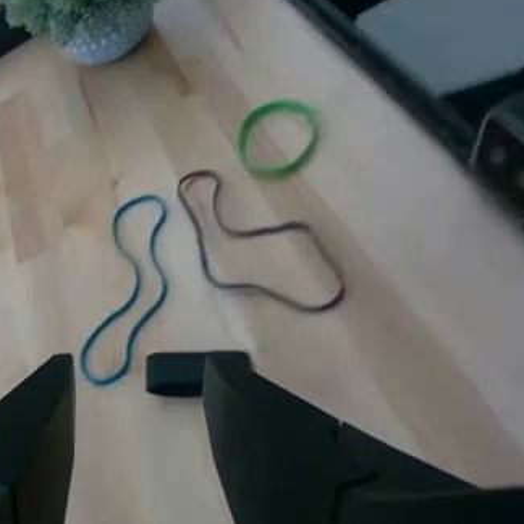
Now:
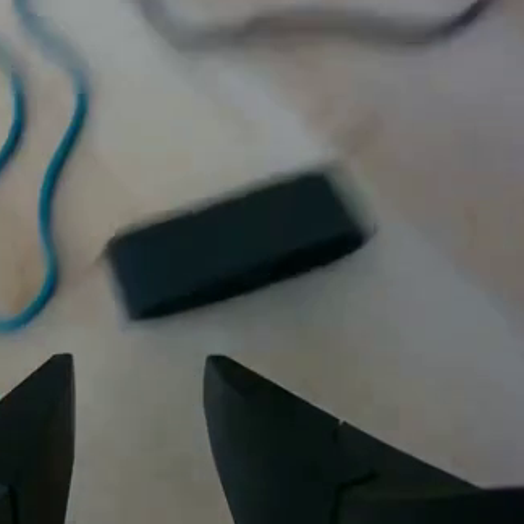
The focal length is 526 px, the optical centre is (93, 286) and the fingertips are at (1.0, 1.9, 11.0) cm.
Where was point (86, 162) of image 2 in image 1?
[157, 321]
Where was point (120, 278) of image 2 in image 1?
[147, 370]
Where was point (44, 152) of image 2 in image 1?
[141, 311]
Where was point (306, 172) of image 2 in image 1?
[240, 350]
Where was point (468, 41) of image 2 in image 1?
[324, 318]
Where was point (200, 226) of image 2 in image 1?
[187, 359]
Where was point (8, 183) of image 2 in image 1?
[121, 320]
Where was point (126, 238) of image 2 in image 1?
[155, 355]
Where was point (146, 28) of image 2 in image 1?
[200, 273]
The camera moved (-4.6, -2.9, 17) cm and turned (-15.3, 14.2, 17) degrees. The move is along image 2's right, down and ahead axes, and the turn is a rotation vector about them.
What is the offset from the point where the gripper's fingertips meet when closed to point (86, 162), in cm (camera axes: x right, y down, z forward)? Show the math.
Match in image 1: (157, 321)
Lens distortion: small
Without the rotation = (157, 321) rotated by (15.3, -14.2, -17) degrees = (13, 179)
Disparity in x = 13 - 86 = -73 px
Pixels from centre = 13 - 93 = -80 px
Depth = (focal length * move right - pixels from centre * move ahead) / disparity = (526 * (-4.6) - (-80) * 17) / (-73) = (-2419.6 - (-1360)) / (-73) = -1059.6 / (-73) = 14.5 cm
Right of the camera = (x - centre x) * depth / focal length = (86 - 93) * 14.5 / 526 = -0.2 cm
Down from the camera = (y - centre y) * depth / focal length = (162 - 286) * 14.5 / 526 = -3.4 cm
From the fingertips = (right, down, depth) - fingertips = (-0.2, -3.4, 14.5) - (1.0, 1.9, 11.0) = (-1.2, -5.3, 3.5) cm
Between the fingers? no
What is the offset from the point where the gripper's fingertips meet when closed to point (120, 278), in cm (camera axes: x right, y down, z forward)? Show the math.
Match in image 1: (147, 370)
Lens distortion: small
Without the rotation = (147, 370) rotated by (15.3, -14.2, -17) degrees = (18, 230)
Disparity in x = 18 - 120 = -102 px
Pixels from centre = 18 - 93 = -75 px
Depth = (focal length * move right - pixels from centre * move ahead) / disparity = (526 * (-4.6) - (-75) * 17) / (-102) = (-2419.6 - (-1275)) / (-102) = -1144.6 / (-102) = 11.2 cm
Right of the camera = (x - centre x) * depth / focal length = (120 - 93) * 11.2 / 526 = 0.6 cm
Down from the camera = (y - centre y) * depth / focal length = (278 - 286) * 11.2 / 526 = -0.2 cm
From the fingertips = (right, down, depth) - fingertips = (0.6, -0.2, 11.2) - (1.0, 1.9, 11.0) = (-0.4, -2.1, 0.2) cm
Between the fingers? no
